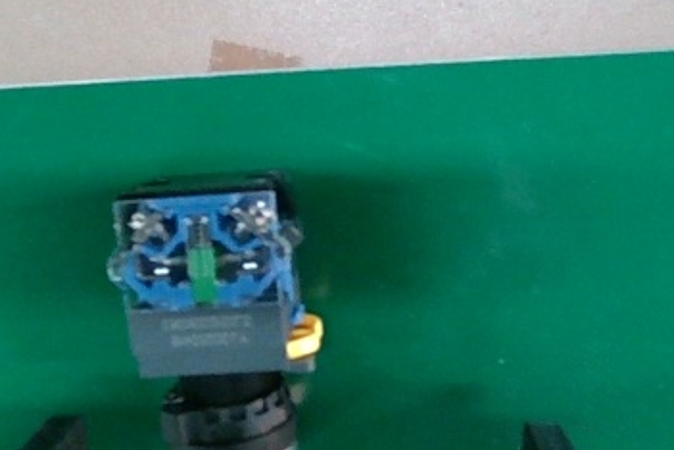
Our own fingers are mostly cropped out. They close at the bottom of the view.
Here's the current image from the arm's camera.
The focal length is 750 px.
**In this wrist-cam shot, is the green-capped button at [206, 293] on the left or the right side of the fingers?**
Left.

